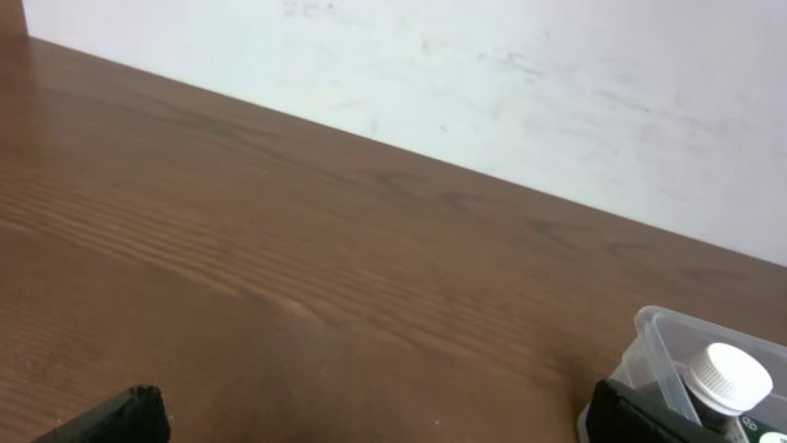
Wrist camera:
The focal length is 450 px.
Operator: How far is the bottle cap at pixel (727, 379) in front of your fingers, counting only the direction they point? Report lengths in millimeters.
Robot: Approximately 90 millimeters.
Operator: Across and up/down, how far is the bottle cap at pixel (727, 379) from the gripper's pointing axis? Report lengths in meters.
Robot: Go 0.173 meters to the right and 0.076 meters down.
